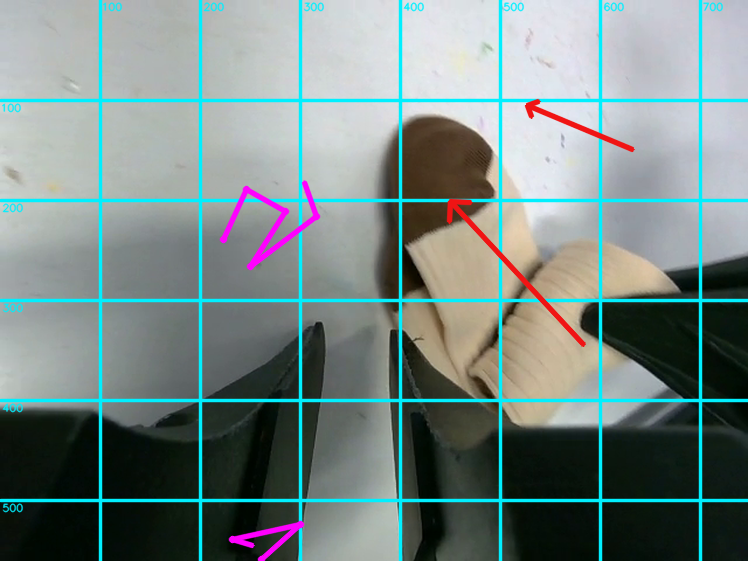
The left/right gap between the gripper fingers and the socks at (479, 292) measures 4.8 cm to the right.
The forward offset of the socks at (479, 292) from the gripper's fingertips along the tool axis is 3.1 cm.
